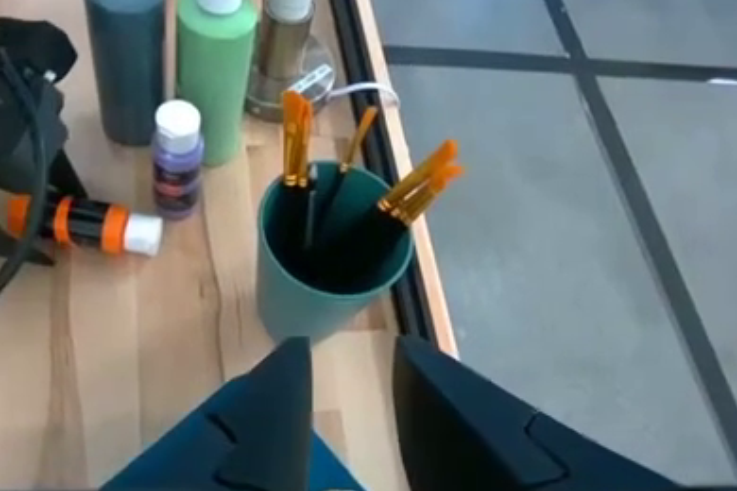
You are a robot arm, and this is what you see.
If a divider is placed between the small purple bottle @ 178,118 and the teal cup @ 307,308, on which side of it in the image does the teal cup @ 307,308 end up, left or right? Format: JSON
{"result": "right"}
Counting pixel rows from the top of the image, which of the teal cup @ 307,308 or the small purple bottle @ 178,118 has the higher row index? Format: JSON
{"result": "the teal cup"}
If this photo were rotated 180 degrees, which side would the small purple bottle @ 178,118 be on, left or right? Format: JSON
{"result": "right"}
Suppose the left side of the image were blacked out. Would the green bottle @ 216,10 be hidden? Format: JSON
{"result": "yes"}
